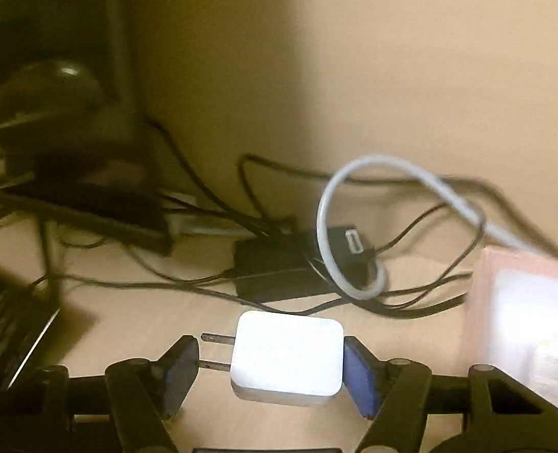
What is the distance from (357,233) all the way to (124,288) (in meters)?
0.237

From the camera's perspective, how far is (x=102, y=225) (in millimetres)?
280

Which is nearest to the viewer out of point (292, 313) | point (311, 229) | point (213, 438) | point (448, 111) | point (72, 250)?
point (213, 438)

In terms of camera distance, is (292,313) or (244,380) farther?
(292,313)

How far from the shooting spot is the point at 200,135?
1.256 ft

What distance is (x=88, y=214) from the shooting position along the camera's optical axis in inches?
11.22

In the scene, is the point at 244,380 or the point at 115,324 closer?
the point at 244,380

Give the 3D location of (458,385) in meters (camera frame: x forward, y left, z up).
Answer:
(0.078, -0.043, -0.037)

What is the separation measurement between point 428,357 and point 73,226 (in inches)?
12.43

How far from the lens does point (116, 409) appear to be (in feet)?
0.219

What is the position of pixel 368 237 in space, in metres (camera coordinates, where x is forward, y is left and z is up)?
(0.356, -0.084, -0.010)

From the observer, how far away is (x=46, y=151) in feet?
0.895

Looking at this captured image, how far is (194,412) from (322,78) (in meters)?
0.273

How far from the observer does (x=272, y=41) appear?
0.951 ft

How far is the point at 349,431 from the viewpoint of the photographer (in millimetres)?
226

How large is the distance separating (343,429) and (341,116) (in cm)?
23.7

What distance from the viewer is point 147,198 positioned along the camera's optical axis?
24.1 centimetres

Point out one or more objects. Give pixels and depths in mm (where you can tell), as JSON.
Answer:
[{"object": "white charger cube", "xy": [287, 361], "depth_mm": 115}, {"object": "looped white cable", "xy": [364, 225]}]
